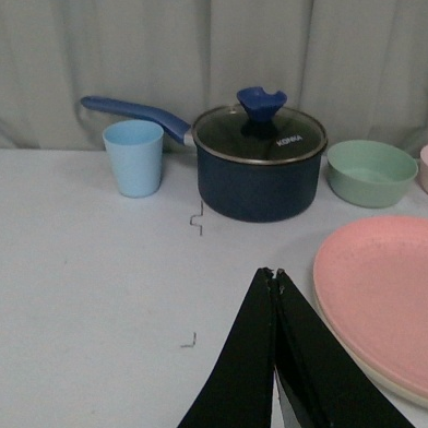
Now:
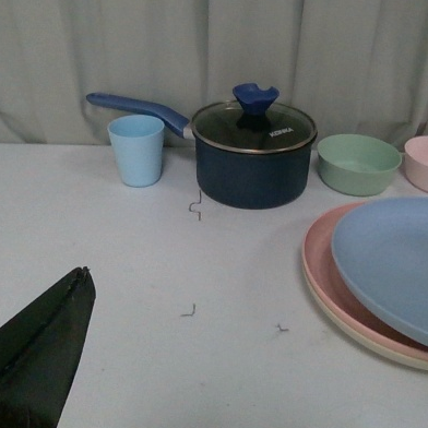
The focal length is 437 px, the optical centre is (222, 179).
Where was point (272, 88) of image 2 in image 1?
[279, 93]
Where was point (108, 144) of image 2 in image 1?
[104, 151]
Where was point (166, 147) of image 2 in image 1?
[166, 153]
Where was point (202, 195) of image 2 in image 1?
[204, 207]
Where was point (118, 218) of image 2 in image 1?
[113, 233]
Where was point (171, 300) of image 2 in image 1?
[170, 328]
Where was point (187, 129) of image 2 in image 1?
[188, 136]
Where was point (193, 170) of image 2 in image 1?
[195, 179]
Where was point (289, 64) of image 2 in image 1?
[298, 66]
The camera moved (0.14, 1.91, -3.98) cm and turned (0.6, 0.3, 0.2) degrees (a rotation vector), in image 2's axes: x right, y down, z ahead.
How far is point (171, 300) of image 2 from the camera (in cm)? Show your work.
In image 1: (170, 328)
Lens distortion: small
Without the rotation = (170, 328) rotated by (-0.6, -0.3, -0.2) degrees = (168, 333)
Shift in y = 333 - 300 = 33 px
Pixels from centre = 333 - 179 = 154 px
Depth = (focal length * move down - pixels from centre * move ahead) / shift = (437 * 1.91 - 154 * (-3.98)) / 33 = (834.67 - (-612.92)) / 33 = 1447.59 / 33 = 43.9 cm
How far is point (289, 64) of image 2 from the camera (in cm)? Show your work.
In image 1: (298, 66)
Lens distortion: small
Without the rotation = (298, 66) rotated by (-0.6, -0.3, -0.2) degrees = (295, 71)
Shift in y = 71 - 64 = 7 px, too small to triangulate
Depth ~ 62.4 cm
